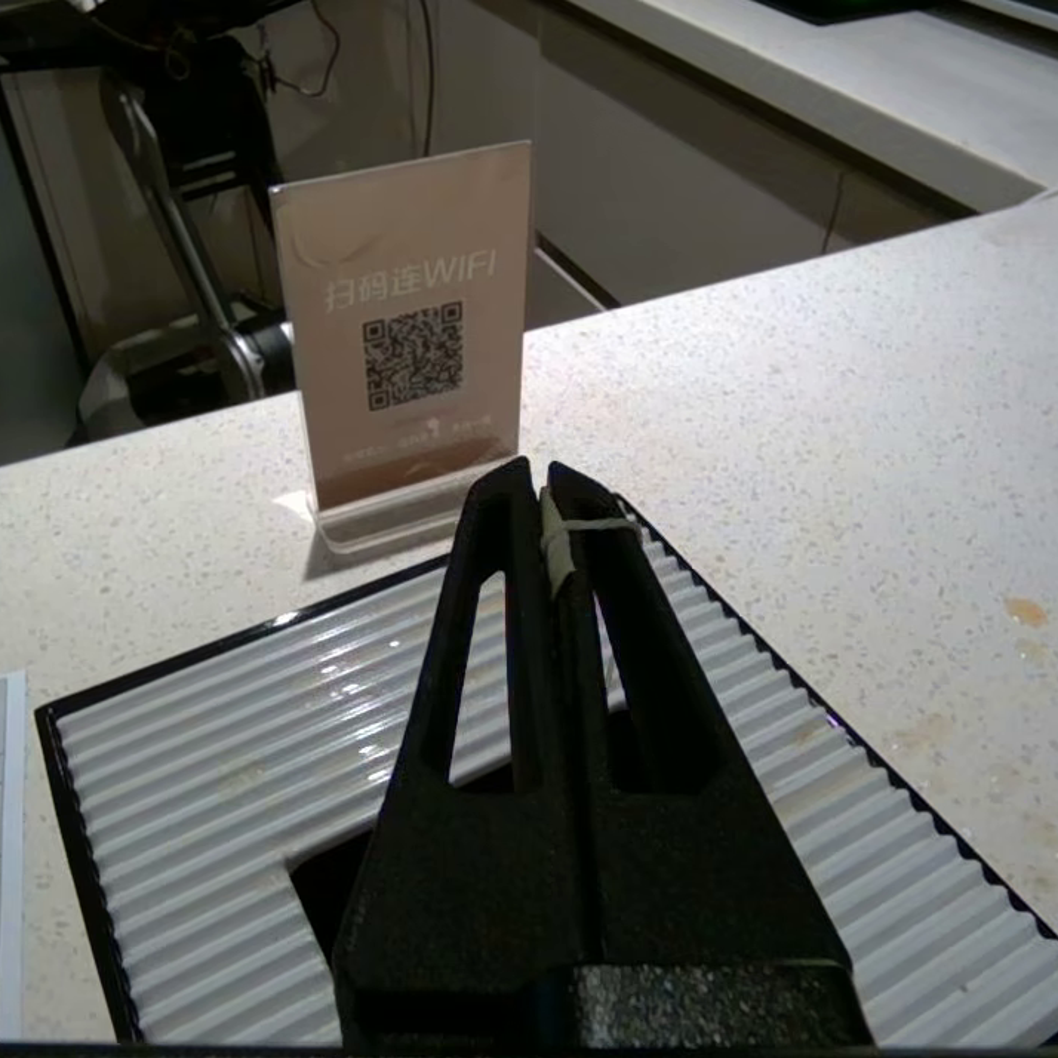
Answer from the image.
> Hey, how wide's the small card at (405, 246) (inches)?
4 in
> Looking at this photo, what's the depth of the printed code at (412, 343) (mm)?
392 mm
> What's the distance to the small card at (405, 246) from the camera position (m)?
0.36 m
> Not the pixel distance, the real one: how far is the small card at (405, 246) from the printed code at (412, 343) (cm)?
4 cm
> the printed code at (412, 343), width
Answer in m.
0.04 m
